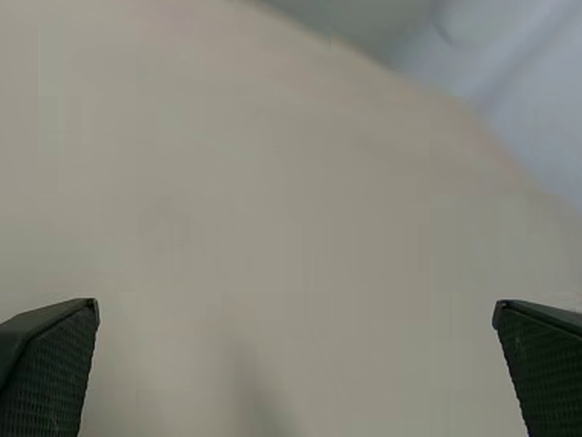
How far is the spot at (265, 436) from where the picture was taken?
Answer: approx. 0.172 meters
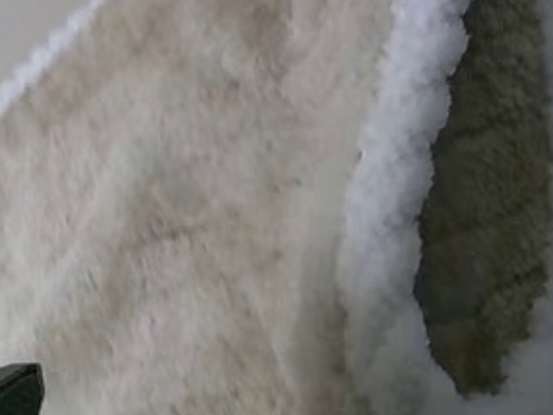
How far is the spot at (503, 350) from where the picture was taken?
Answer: approx. 0.085 meters
